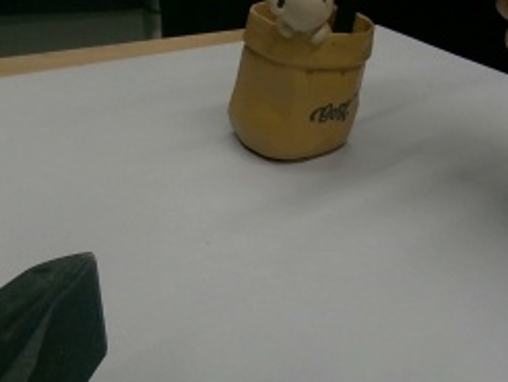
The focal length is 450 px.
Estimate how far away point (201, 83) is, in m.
0.367
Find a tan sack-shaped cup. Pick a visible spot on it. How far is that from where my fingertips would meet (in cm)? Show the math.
Where the fingertips would meet: at (315, 278), depth ≈ 11.4 cm
Tan sack-shaped cup: at (294, 106), depth ≈ 25.9 cm
Ahead = object depth − fingertip depth = 25.9 − 11.4 = 14.5 cm
Right of the fingertips ≈ 0.0 cm
Down from the fingertips ≈ -9.0 cm
Straight-line distance = √(ahead² + right² + down²) = √(14.5² + 0.0² + (-9.0)²) = 17.1 cm
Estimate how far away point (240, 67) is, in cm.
27.5
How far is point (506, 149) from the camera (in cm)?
33.9
